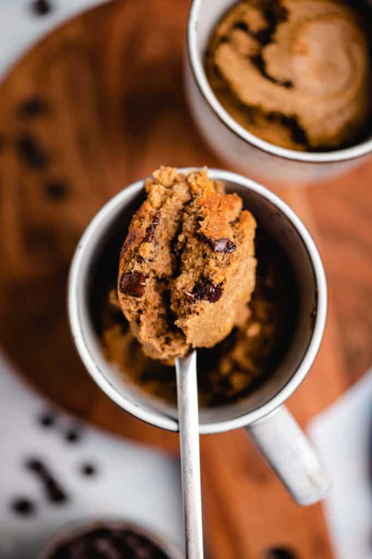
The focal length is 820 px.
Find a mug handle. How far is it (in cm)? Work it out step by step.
Pixel: (291, 456)
Edges: (265, 416), (319, 499)
Size in the image = √((319 - 265)² + (499 - 416)²) = 99 px
True size ≈ 3.2 cm
Distance = focal length · true size / size in the image = 820 · 3.2 / 99 = 26.5 cm
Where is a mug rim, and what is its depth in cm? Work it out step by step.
Pixel: (159, 416)
Edges: (70, 320), (327, 304)
Size in the image = √((327 - 70)² + (320 - 304)²) = 257 px
True size ≈ 8.3 cm
Distance = focal length · true size / size in the image = 820 · 8.3 / 257 = 26.5 cm
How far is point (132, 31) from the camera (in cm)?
34.6
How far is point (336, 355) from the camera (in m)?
0.350
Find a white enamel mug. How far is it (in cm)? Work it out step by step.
Pixel: (280, 381)
Edges: (110, 202), (328, 485)
Size in the image = √((328 - 110)² + (485 - 202)²) = 357 px
True size ≈ 11.6 cm
Distance = focal length · true size / size in the image = 820 · 11.6 / 357 = 26.6 cm
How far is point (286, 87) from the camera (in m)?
0.307
